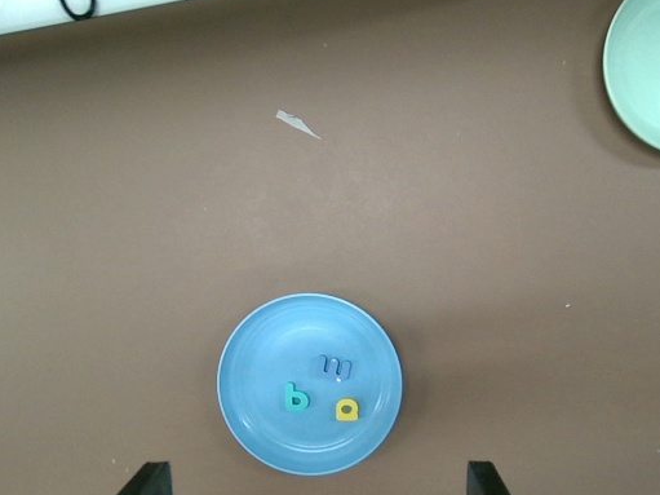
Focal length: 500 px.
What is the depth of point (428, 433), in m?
0.561
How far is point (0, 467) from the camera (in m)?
0.565
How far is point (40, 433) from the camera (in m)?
0.562
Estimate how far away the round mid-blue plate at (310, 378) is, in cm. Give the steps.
Physical span: about 19.7 cm
Edges: (217, 384), (401, 384)
Span in pixels = 401 - 217 = 184 px
Distance from the camera = focal length * physical span / span in pixels = 500 * 19.7 / 184 = 53.5 cm
